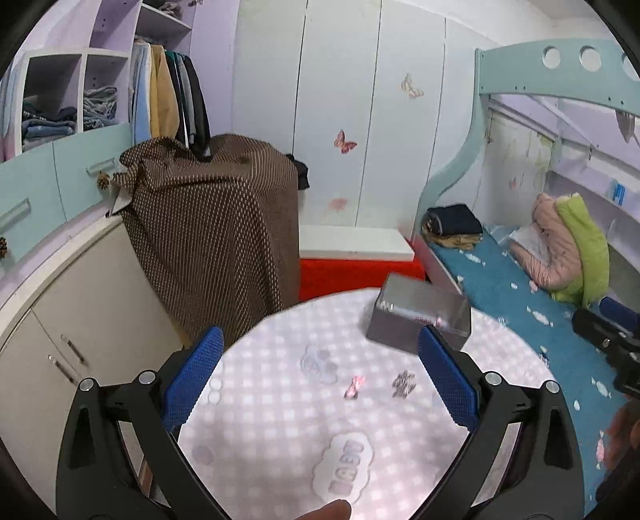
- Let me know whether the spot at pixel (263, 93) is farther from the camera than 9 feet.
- no
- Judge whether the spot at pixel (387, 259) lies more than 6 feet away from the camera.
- no
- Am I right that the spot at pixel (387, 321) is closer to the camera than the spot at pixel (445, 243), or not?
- yes
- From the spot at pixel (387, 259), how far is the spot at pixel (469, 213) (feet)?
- around 1.9 feet
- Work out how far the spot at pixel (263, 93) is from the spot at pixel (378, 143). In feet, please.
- around 2.2 feet
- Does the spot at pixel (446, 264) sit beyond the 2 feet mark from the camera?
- yes
